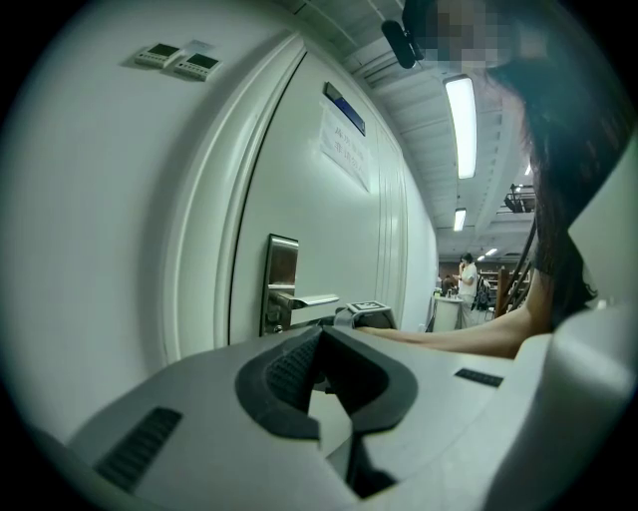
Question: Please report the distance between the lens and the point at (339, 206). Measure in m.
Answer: 0.446 m

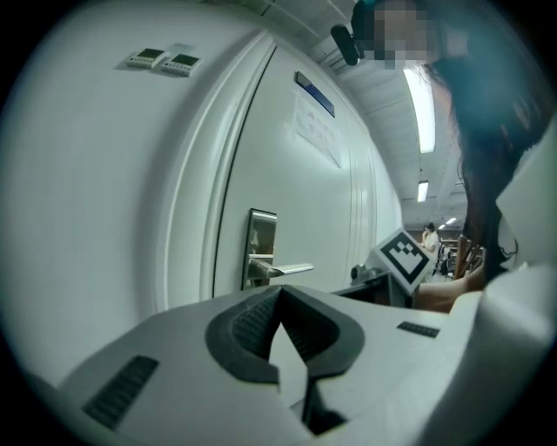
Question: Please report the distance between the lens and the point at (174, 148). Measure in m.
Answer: 0.175 m

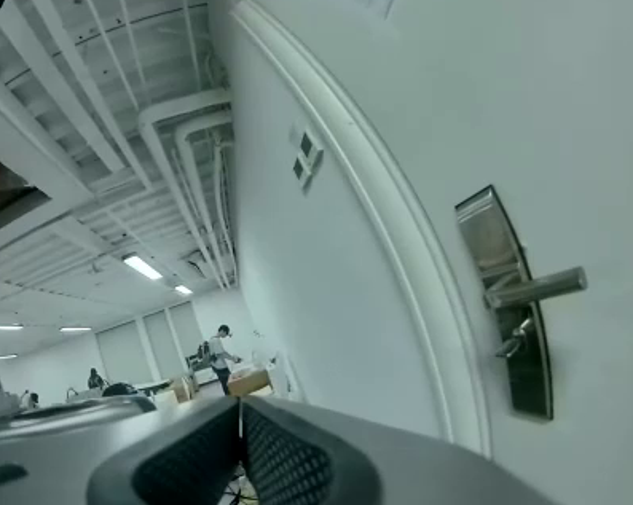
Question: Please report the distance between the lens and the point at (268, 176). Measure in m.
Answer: 1.036 m

